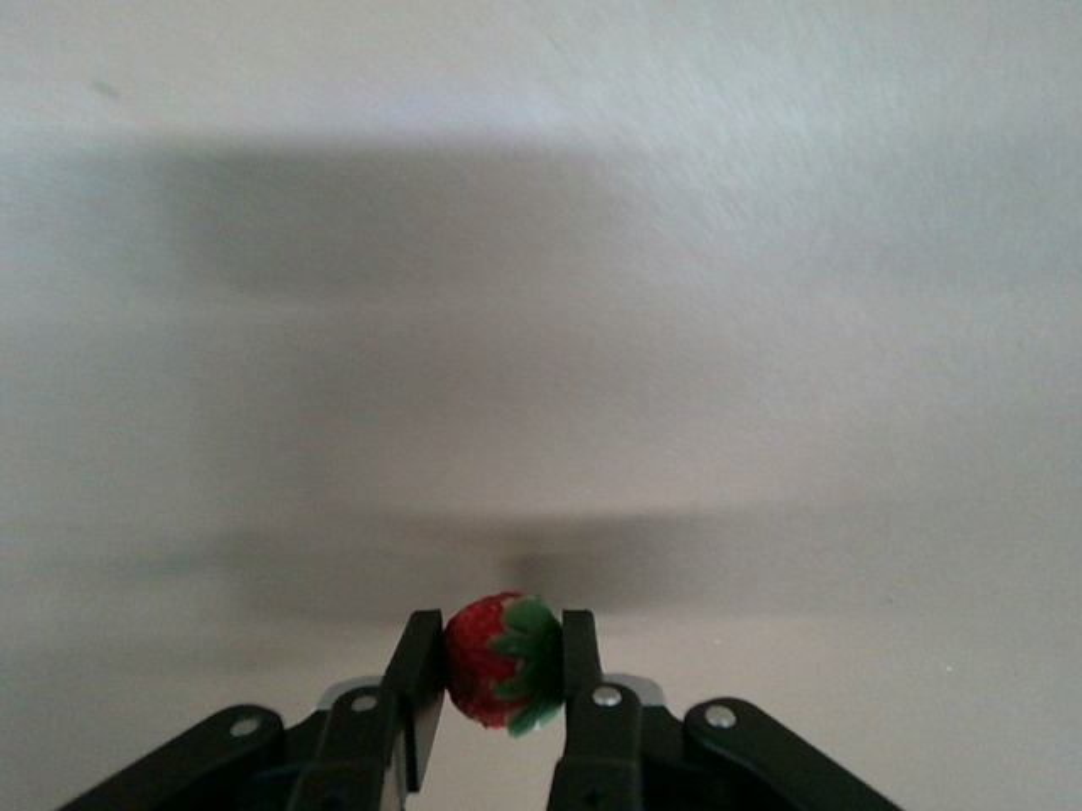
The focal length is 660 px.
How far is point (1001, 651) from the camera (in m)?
0.193
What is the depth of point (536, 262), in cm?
15.1
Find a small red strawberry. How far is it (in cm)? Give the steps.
Location: (504, 641)
Edge pixels: (499, 594), (509, 732)
Size in pixels = sqrt((509 - 499)^2 + (732 - 594)^2) = 138 px
Physical size ≈ 3.0 cm
Distance from the camera = focal length * physical size / size in pixels = 660 * 3.0 / 138 = 14.3 cm
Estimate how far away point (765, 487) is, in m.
0.172
